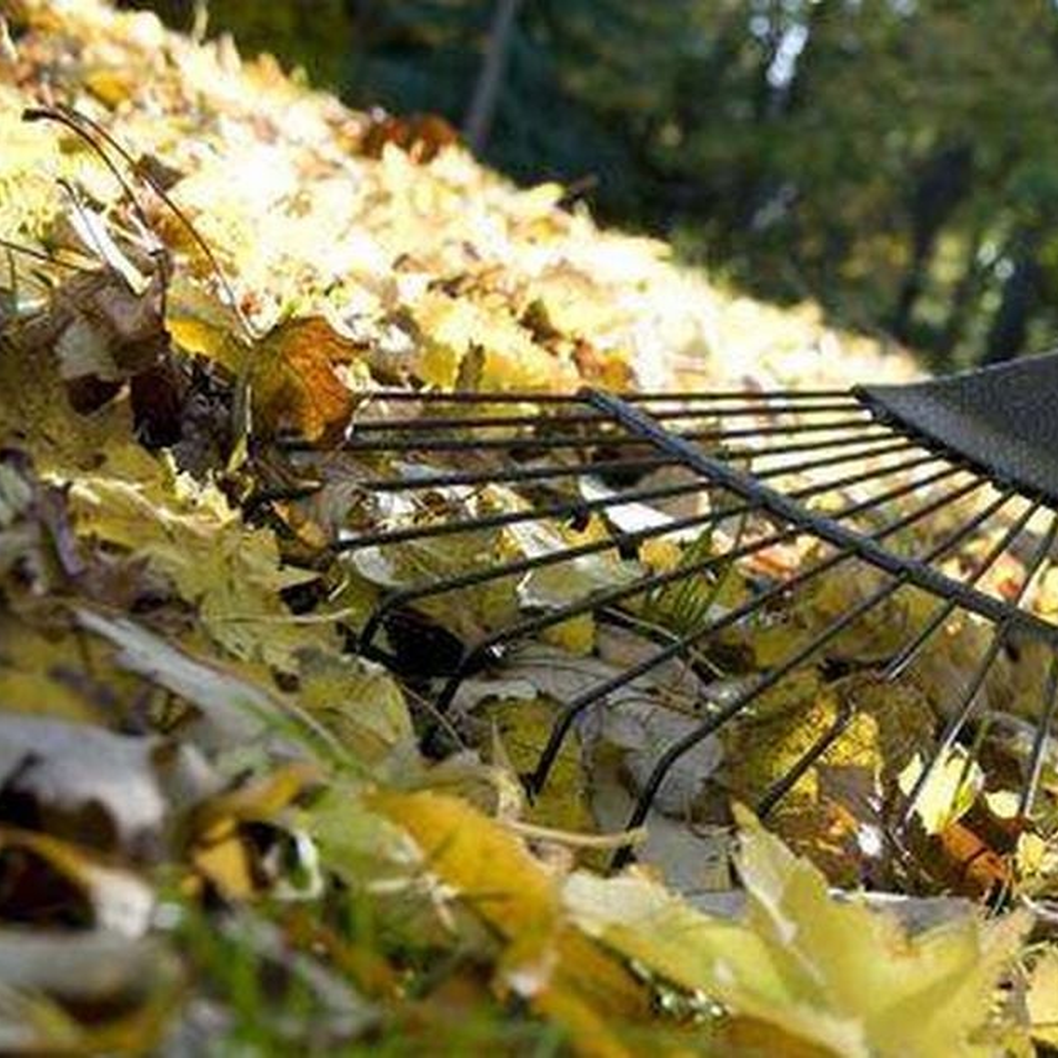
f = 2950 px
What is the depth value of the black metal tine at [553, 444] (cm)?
It's roughly 128.7 cm from the lens.

